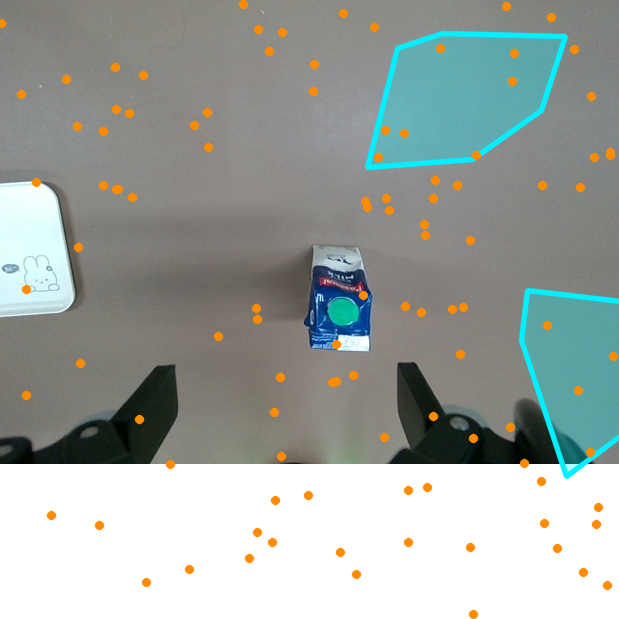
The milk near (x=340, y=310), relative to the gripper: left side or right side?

right

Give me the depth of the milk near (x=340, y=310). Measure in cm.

42.7 centimeters

